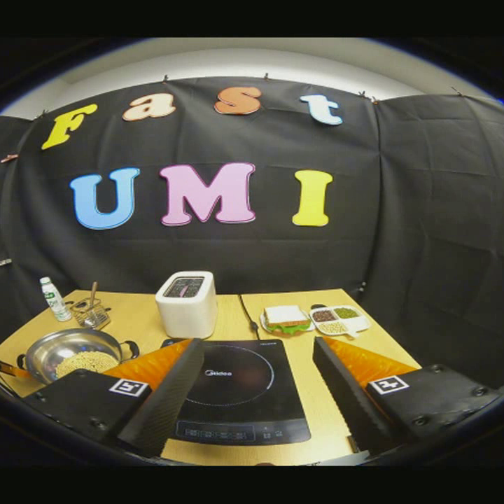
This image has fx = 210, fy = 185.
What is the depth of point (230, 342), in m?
0.432
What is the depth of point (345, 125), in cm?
63.4
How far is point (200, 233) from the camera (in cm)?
75.8
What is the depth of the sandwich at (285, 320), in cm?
53.9
